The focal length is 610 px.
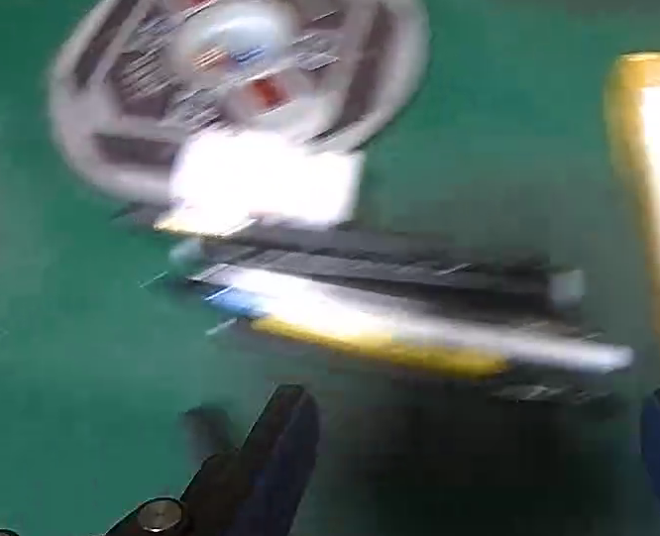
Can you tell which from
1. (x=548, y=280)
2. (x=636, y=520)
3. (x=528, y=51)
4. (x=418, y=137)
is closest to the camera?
(x=636, y=520)

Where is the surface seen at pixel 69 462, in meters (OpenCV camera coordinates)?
(-0.101, 0.072, 0.208)

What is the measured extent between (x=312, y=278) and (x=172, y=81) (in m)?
0.138

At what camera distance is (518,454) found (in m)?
0.199

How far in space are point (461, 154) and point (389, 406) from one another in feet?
0.378

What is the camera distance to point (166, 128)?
273 mm

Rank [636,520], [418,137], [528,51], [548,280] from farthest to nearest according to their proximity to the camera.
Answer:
[528,51] > [418,137] > [548,280] > [636,520]

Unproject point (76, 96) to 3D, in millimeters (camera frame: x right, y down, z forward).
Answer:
(-134, -84, 287)

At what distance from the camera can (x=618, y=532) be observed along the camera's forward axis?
0.183 meters

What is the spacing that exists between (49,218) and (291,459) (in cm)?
20.0

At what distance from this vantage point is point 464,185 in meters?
0.250

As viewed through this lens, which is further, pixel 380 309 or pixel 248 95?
pixel 248 95

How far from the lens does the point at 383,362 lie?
21.9 cm

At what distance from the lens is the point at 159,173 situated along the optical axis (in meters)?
0.261

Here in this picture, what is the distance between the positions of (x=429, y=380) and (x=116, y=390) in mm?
118

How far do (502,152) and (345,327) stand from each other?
0.110m

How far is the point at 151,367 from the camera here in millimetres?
223

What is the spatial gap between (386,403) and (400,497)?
34mm

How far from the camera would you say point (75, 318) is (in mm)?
233

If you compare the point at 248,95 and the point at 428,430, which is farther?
the point at 248,95

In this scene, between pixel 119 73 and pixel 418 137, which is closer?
pixel 418 137

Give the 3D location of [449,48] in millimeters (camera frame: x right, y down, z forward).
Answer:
(57, -111, 288)

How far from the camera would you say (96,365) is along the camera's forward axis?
224 millimetres
